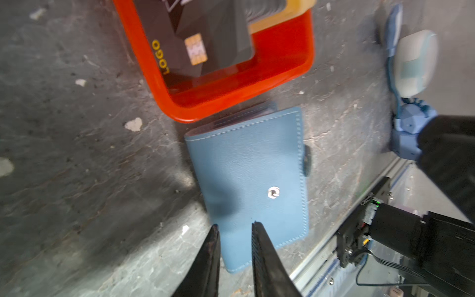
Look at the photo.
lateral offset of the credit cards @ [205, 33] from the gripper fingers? From here, 0.5 inches left.
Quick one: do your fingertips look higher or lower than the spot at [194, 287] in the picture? In the picture, the fingertips appear higher than the spot at [194, 287].
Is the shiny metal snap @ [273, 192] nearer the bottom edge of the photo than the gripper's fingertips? No.
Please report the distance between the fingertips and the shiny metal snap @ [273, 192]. I'd put it at 1.5 inches.
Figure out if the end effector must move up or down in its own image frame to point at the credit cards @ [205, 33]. The gripper should go up.
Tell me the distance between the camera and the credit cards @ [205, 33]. Roughly 2.9 inches.
